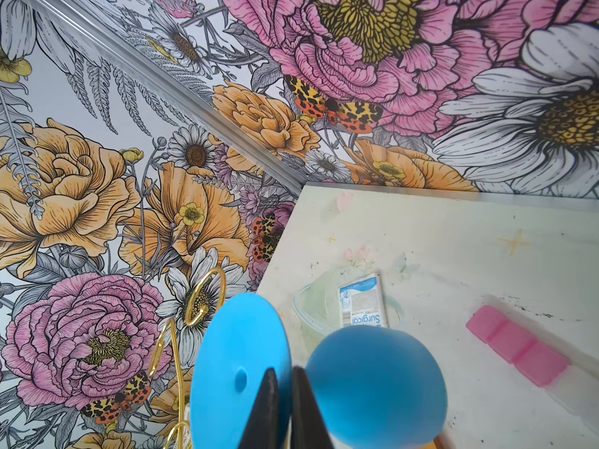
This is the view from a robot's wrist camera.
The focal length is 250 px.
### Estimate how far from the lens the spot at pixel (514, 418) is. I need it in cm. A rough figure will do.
Approx. 28 cm.

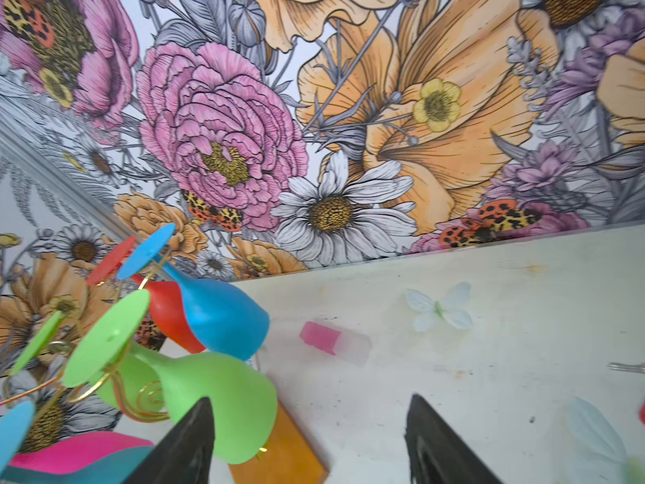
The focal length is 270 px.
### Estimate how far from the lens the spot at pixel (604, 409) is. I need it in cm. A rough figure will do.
Approx. 30 cm.

